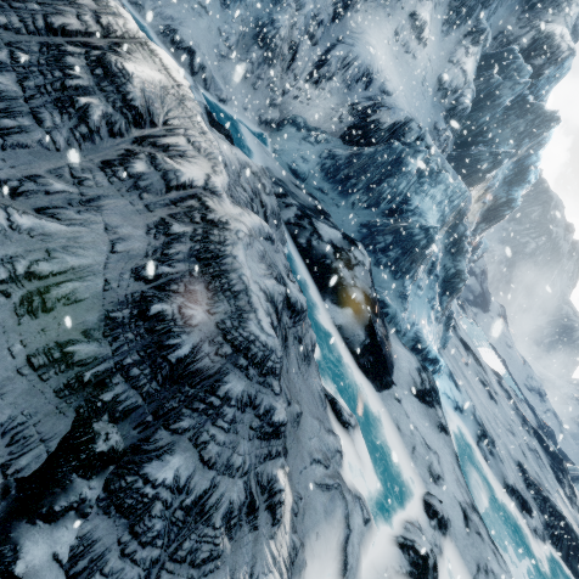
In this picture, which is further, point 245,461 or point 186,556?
point 245,461

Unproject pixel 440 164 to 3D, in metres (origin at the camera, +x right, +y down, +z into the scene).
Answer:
(6.94, -5.66, 18.11)

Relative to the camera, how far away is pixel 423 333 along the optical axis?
15731mm

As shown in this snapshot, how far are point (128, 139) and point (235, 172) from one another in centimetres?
347

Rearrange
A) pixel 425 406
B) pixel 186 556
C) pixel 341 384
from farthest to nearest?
pixel 425 406, pixel 341 384, pixel 186 556

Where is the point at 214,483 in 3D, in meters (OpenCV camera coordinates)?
(-0.73, 1.90, 3.73)

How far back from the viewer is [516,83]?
97.9ft

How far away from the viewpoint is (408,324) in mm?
15087

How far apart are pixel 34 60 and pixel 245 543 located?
6.26 meters

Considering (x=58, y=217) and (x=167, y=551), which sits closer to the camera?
(x=167, y=551)

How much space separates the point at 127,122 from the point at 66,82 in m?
0.79

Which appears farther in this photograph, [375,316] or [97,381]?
[375,316]

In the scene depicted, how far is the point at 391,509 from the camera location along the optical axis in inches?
313

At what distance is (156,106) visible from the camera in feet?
19.2

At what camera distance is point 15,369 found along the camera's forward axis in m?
3.25

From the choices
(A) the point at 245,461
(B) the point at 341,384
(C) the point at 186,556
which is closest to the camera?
(C) the point at 186,556

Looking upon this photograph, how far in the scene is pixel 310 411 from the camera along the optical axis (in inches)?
256

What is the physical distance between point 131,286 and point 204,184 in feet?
7.27

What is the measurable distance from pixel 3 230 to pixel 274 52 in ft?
47.1

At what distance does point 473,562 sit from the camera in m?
8.89

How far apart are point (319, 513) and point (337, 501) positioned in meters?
0.64

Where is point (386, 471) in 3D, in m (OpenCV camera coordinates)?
(2.21, 4.17, 8.74)

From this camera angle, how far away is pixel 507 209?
3341cm
